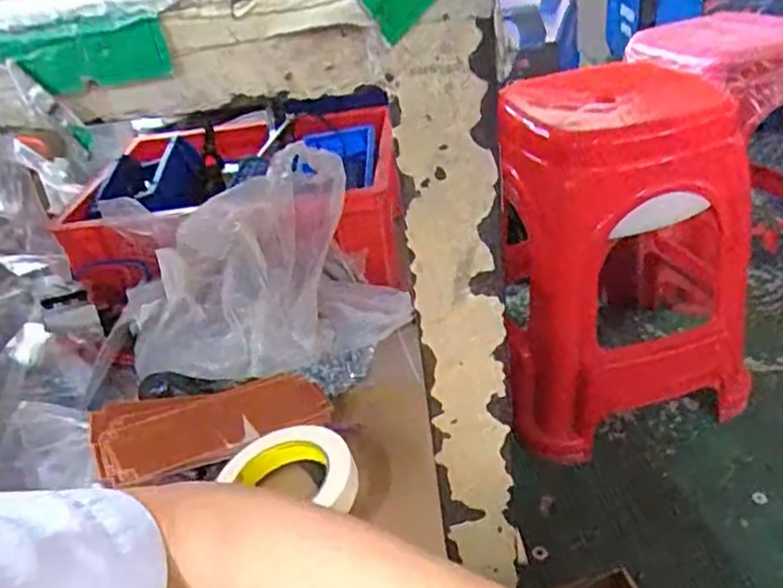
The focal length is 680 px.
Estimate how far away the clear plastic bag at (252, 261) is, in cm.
71.2
